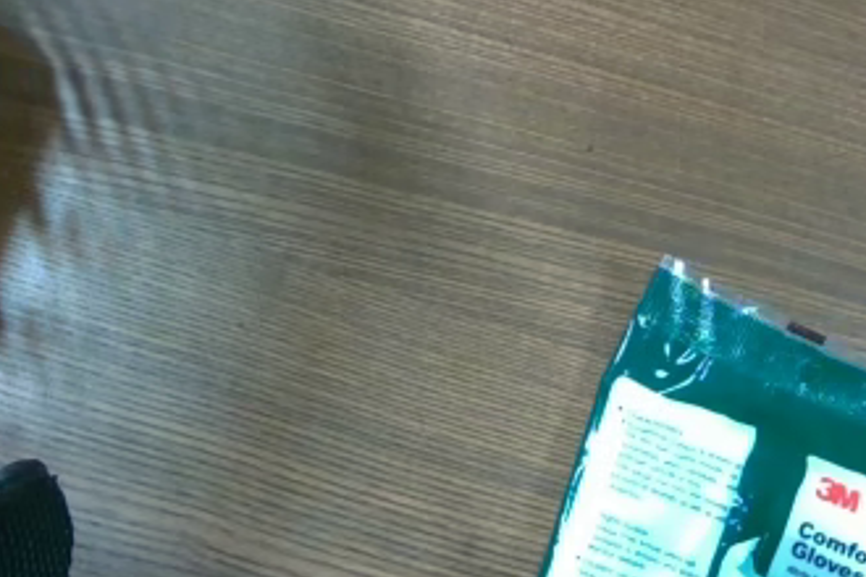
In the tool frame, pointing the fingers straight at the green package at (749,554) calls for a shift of 78 millimeters to the right and 155 millimeters down.
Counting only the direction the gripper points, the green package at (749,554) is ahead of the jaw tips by 131 millimeters.
